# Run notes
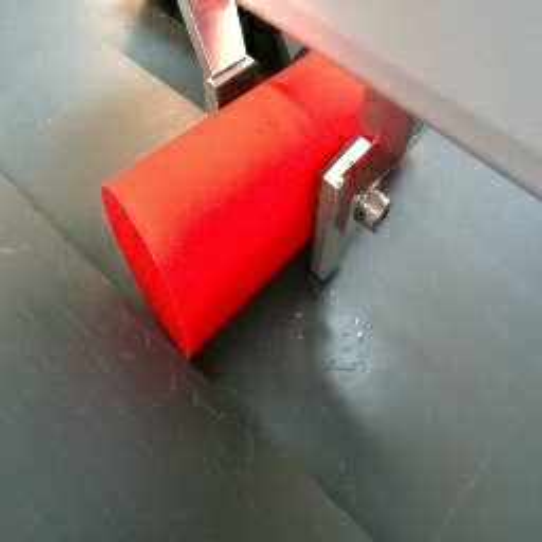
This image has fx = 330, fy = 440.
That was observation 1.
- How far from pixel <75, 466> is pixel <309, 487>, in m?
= 0.063
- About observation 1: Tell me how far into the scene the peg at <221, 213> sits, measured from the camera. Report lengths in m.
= 0.107
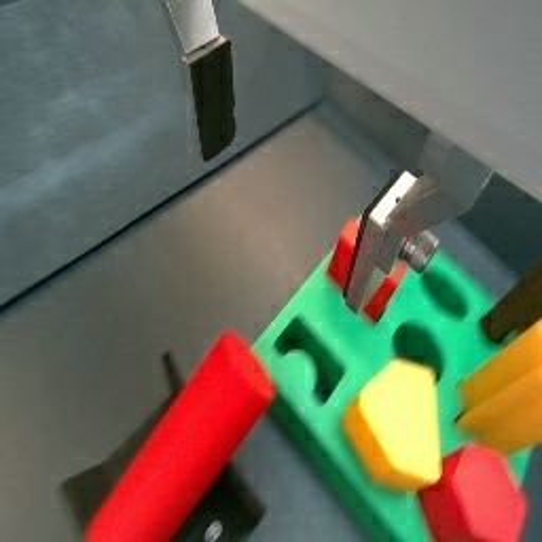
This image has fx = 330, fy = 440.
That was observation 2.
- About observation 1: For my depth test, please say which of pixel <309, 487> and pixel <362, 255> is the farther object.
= pixel <362, 255>
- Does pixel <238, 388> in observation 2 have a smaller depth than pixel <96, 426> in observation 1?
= no
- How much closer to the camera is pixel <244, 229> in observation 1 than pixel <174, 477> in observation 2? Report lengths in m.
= 0.103
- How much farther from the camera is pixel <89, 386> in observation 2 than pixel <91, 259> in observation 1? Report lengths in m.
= 0.182
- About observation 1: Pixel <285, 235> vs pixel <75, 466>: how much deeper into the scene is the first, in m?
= 0.056
